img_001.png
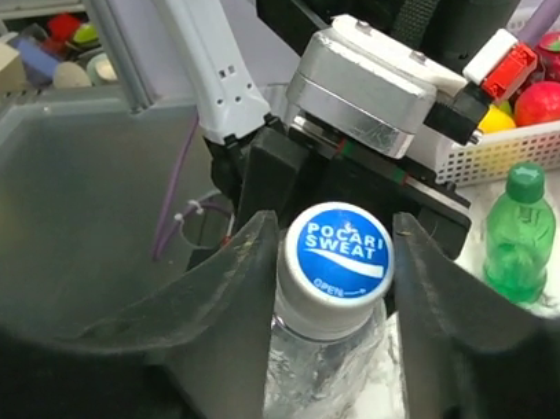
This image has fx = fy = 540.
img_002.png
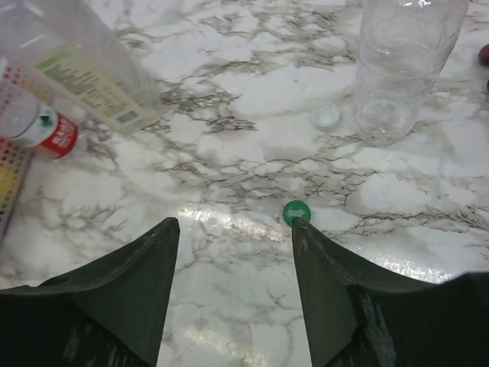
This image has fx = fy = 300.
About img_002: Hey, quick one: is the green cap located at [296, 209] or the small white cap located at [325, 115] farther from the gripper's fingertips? The small white cap
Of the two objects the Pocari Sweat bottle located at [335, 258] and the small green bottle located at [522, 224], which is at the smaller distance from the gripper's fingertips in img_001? The Pocari Sweat bottle
